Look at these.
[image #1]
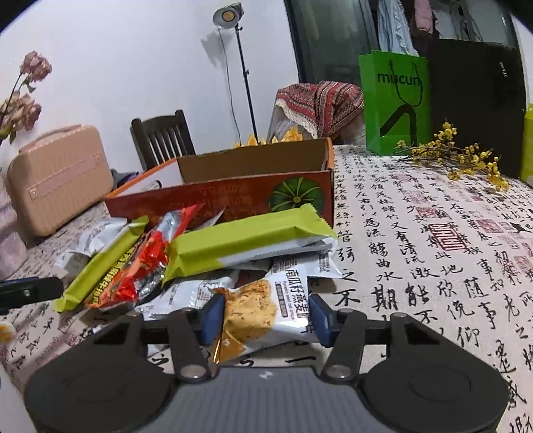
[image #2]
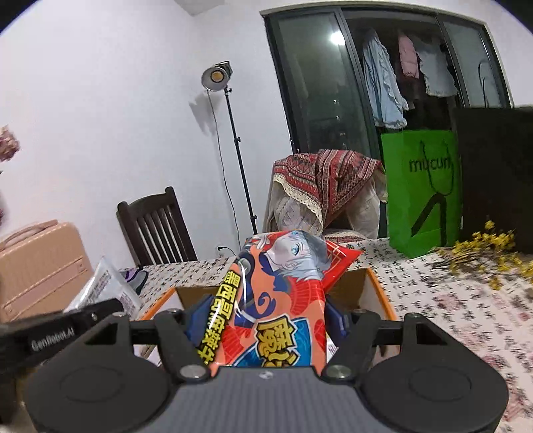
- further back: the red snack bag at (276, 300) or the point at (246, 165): The point at (246, 165)
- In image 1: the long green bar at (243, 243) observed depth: 19.7 centimeters
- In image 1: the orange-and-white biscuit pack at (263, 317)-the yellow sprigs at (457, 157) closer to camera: The orange-and-white biscuit pack
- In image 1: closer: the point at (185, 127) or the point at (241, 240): The point at (241, 240)
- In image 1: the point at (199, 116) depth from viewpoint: 144.1 centimeters
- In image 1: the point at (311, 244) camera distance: 20.7 centimeters
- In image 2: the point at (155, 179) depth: 111.3 centimeters
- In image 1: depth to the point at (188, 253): 18.7 centimeters
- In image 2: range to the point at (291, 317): 11.7 centimeters
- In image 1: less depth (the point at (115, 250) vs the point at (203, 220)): The point at (115, 250)
